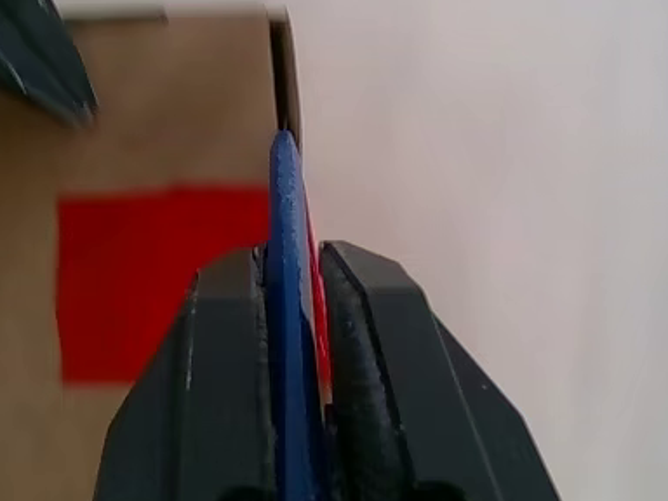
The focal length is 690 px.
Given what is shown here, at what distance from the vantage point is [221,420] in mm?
61

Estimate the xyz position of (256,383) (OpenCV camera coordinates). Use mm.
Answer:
(-7, 12, 64)

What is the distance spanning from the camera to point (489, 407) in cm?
6.6

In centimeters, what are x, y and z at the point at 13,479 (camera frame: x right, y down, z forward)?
(-6.2, 4.4, 12.8)

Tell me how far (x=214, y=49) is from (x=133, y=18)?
0.89 inches

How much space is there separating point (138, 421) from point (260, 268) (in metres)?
0.03

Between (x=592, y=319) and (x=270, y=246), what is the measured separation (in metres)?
0.16

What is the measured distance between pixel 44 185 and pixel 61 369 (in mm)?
42

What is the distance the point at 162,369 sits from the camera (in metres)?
0.07

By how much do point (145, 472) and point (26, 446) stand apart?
0.285ft

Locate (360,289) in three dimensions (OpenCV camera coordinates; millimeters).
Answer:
(3, 4, 76)

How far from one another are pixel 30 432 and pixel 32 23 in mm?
87

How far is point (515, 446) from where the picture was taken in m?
0.06

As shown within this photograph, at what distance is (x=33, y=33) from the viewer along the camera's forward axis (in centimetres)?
14.2

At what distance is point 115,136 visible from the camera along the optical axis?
0.510 ft

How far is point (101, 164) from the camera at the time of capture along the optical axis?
0.15 metres

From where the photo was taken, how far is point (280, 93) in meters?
0.17

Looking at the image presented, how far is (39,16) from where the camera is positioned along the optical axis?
0.469 ft

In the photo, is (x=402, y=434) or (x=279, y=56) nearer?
(x=402, y=434)
